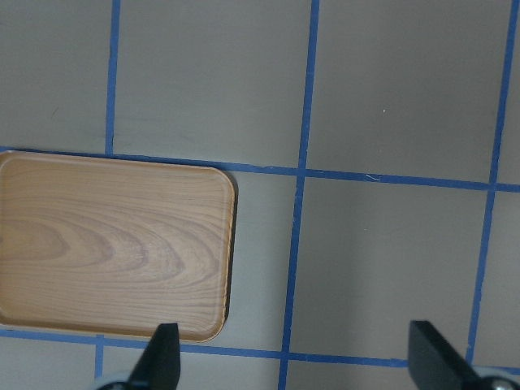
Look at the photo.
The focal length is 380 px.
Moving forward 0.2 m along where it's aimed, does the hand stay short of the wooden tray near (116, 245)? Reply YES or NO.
YES.
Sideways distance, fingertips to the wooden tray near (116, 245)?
0.202 m to the left.
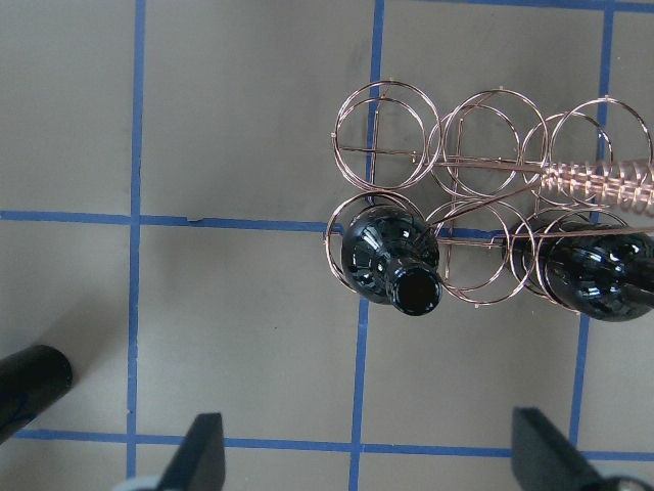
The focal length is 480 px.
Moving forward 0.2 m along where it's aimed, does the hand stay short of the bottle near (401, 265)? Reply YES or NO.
NO.
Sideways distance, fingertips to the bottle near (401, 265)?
0.028 m to the right.
